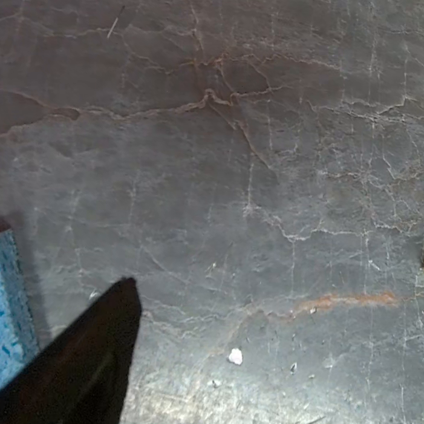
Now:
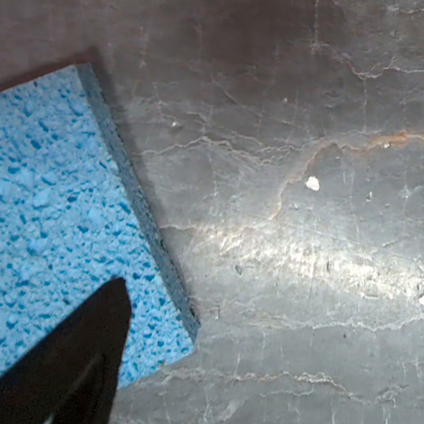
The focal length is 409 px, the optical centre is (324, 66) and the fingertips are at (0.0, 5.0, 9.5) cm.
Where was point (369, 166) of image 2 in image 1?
[294, 334]
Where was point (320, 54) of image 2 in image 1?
[252, 216]
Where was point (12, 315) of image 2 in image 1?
out of view
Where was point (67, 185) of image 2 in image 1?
out of view
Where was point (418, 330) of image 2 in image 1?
out of view
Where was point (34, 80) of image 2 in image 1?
out of view
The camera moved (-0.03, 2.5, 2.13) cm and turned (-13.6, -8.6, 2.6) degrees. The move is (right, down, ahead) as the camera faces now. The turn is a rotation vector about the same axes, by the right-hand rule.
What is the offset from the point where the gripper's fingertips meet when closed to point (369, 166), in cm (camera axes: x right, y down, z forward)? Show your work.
Match in image 1: (294, 334)
Lens distortion: small, but non-square pixels can throw off triangulation
Depth by eye: about 19.1 cm
Right of the camera: about 2.1 cm
Down from the camera: about 4.4 cm
Offset = (right, down, depth) - fingertips = (2.1, 4.4, 19.1) - (0.0, 5.0, 9.5) = (2.1, -0.6, 9.6) cm
Is that point where the fingertips would close? no
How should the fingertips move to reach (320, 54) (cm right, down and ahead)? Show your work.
Match in image 1: (252, 216)
Lens distortion: small, but non-square pixels can throw off triangulation
Depth by eye: about 18.5 cm
Right of the camera = (x - centre x) * depth / focal length = (320 - 324) * 18.5 / 409 = -0.2 cm
Down from the camera = (y - centre y) * depth / focal length = (54 - 66) * 18.5 / 409 = -0.5 cm
Offset = (right, down, depth) - fingertips = (-0.2, -0.5, 18.5) - (0.0, 5.0, 9.5) = (-0.2, -5.5, 9.0) cm
Is that point where the fingertips would close? no
